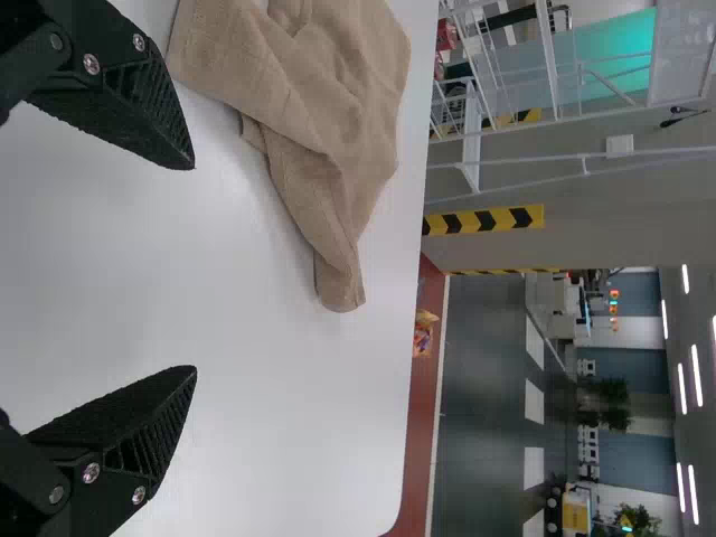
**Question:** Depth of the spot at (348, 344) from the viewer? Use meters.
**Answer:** 0.5

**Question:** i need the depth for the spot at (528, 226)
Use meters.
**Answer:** 2.3

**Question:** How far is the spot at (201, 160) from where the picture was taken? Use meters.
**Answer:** 0.3

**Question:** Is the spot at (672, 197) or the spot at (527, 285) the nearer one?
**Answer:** spot at (672, 197)

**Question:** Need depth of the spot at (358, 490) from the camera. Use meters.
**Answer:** 0.5

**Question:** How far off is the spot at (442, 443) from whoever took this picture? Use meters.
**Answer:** 3.1

